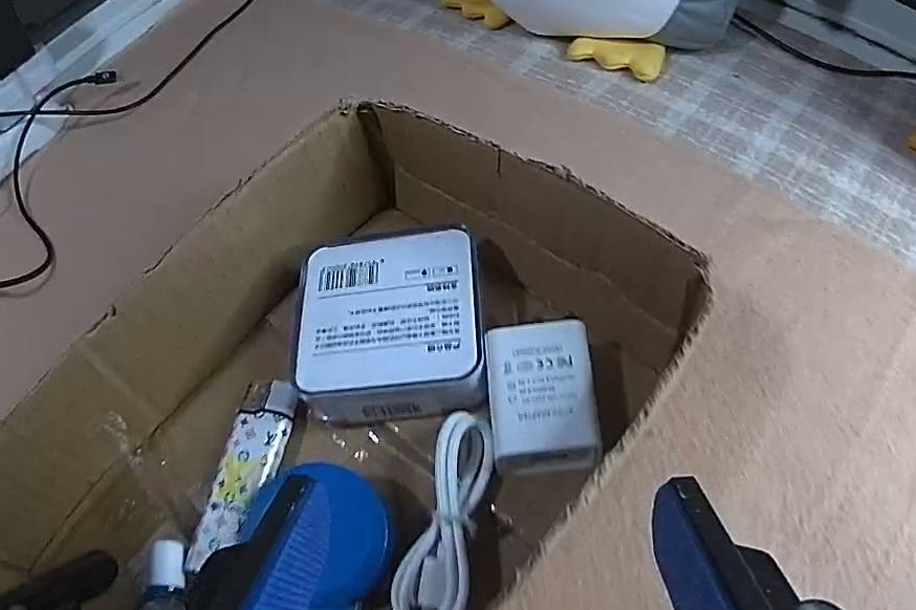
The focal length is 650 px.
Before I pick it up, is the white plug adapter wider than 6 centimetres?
no

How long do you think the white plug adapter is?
approx. 5.0 centimetres

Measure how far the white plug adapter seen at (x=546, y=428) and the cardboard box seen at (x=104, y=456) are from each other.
approx. 18.3 centimetres

